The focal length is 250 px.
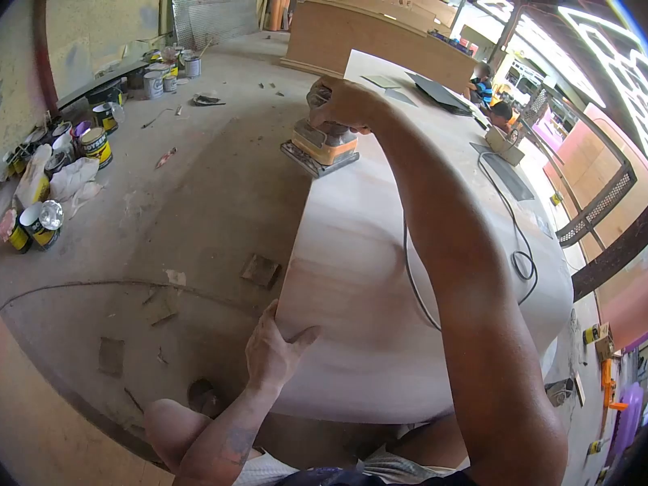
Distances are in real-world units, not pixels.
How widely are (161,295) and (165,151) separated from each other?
2.820ft

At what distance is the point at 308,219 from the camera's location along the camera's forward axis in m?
0.361

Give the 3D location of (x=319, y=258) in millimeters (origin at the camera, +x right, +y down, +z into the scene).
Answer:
(-7, 23, 363)

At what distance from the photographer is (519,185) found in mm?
698

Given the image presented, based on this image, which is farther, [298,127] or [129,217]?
[129,217]

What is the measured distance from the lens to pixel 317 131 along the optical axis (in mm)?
372

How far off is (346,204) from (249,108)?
5.149 feet

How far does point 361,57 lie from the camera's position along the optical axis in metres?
1.023

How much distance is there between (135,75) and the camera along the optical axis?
134.7cm

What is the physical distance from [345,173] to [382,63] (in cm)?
101.1

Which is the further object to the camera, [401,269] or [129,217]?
[129,217]

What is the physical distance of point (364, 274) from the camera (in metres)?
0.371

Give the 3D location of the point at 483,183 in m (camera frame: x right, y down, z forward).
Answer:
(0.458, -0.167, 0.589)

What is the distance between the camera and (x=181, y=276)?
2.624ft

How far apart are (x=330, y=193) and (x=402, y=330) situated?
0.259 meters

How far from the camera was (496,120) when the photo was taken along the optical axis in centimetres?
152.3

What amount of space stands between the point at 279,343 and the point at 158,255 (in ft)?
2.358

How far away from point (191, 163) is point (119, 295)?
782mm

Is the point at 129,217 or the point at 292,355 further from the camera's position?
the point at 129,217

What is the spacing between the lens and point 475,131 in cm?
84.0

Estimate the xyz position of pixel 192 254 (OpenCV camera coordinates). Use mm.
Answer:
(-510, 45, 871)
